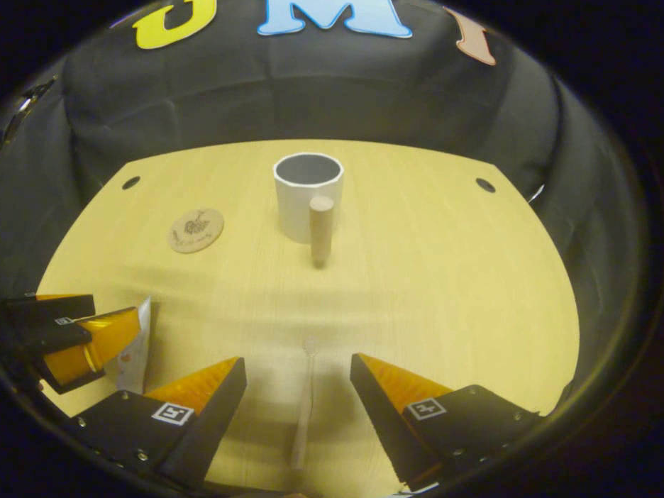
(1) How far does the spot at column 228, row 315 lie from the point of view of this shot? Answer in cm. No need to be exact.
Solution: 22 centimetres
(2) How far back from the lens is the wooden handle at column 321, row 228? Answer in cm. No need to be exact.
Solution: 22 centimetres
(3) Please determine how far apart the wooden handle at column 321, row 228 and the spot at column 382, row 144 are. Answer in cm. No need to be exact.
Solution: 44 centimetres
